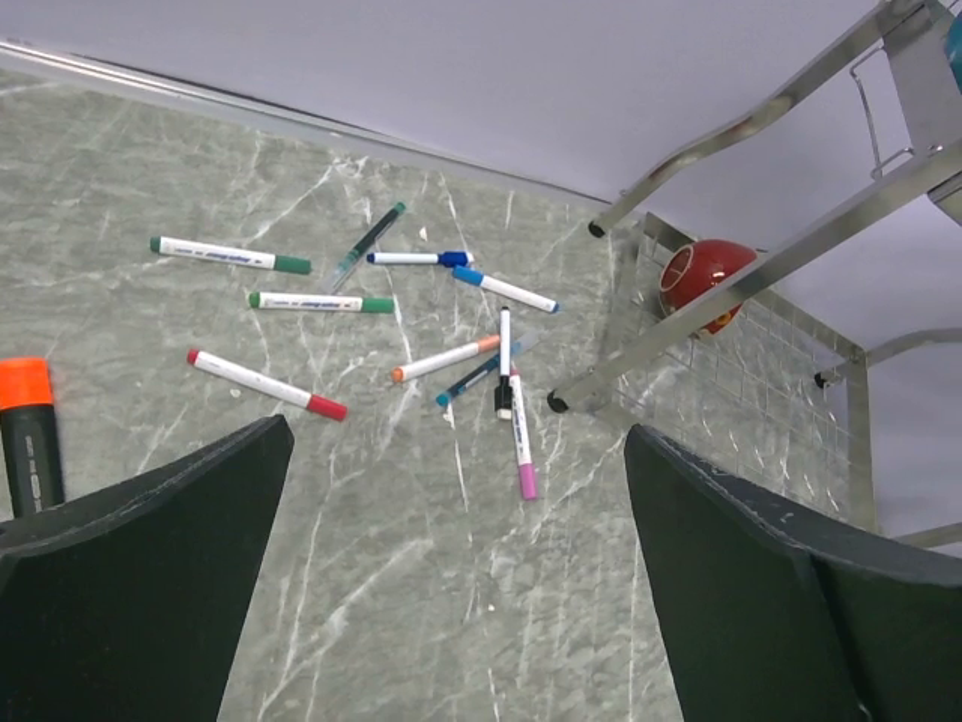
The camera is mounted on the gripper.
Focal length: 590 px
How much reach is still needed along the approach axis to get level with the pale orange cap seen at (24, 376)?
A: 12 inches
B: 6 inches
B
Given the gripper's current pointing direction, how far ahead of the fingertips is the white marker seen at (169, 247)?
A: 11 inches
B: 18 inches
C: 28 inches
A
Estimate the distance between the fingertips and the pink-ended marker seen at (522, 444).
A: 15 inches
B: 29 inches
A
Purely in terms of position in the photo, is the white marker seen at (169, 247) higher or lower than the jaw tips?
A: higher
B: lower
A
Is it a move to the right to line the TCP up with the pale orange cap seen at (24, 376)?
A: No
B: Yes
A
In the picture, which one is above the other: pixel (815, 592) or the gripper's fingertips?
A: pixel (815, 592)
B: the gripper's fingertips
B
